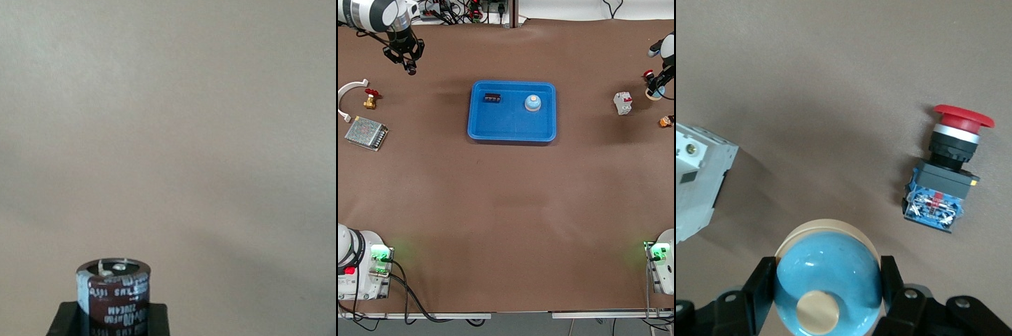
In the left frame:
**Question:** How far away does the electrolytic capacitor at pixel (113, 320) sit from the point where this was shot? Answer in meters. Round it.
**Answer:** 0.14 meters

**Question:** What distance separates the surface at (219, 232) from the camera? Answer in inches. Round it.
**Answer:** 13 inches

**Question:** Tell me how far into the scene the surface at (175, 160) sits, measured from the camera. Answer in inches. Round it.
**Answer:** 12 inches

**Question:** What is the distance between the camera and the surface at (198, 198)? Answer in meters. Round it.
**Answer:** 0.32 meters

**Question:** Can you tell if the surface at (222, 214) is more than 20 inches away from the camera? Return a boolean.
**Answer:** False

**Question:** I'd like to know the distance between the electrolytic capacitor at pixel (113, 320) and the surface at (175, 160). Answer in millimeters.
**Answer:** 188 millimeters

